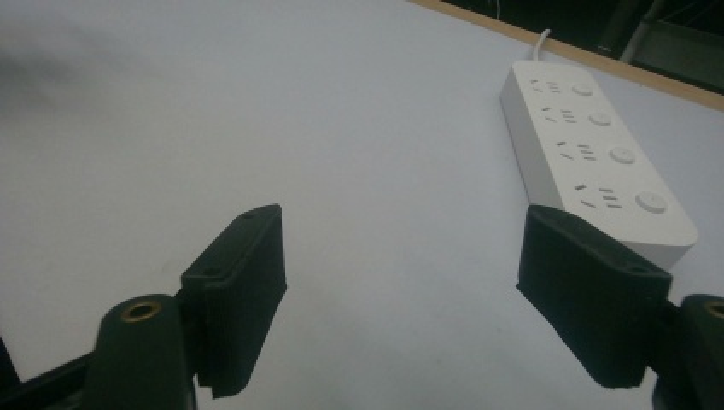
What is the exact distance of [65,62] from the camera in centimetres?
33.2

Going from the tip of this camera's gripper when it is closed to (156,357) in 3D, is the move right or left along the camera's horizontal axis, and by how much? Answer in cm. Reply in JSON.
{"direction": "left", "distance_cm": 3.8}

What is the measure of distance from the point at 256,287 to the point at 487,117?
279 mm

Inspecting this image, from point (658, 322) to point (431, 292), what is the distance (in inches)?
4.98

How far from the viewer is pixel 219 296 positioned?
66mm

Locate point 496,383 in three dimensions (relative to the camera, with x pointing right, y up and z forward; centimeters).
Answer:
(5.9, -7.8, 16.1)

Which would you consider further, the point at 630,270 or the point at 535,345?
the point at 535,345

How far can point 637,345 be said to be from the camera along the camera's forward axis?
70 mm

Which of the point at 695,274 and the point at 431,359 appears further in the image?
the point at 695,274

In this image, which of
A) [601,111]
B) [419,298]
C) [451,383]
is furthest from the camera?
[601,111]

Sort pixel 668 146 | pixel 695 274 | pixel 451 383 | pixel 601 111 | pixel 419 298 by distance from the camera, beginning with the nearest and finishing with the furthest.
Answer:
1. pixel 451 383
2. pixel 419 298
3. pixel 695 274
4. pixel 601 111
5. pixel 668 146

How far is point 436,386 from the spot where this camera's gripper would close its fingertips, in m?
0.088

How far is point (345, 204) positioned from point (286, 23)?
0.295m

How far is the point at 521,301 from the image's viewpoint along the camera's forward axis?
0.624ft

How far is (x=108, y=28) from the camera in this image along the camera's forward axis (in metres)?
0.387

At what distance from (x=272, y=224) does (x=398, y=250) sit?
0.420 feet

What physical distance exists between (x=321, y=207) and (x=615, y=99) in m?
0.302

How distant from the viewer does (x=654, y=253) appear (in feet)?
0.615

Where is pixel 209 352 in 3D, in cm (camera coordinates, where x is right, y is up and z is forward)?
(-2.8, -2.7, 6.9)

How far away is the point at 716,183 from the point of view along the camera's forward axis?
26.9 centimetres

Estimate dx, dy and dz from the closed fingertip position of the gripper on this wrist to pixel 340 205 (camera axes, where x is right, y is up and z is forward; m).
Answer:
(-0.022, 0.006, 0.118)

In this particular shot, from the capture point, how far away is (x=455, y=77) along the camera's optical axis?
0.354 metres

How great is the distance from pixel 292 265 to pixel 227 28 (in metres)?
0.327

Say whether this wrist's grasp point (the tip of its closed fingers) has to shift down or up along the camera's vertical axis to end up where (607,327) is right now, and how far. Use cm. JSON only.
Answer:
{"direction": "down", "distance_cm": 1.8}

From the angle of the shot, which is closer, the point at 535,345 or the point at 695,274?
the point at 535,345

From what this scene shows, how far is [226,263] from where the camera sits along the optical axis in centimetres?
7.1

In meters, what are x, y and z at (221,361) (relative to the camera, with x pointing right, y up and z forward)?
(-0.026, -0.029, 0.069)
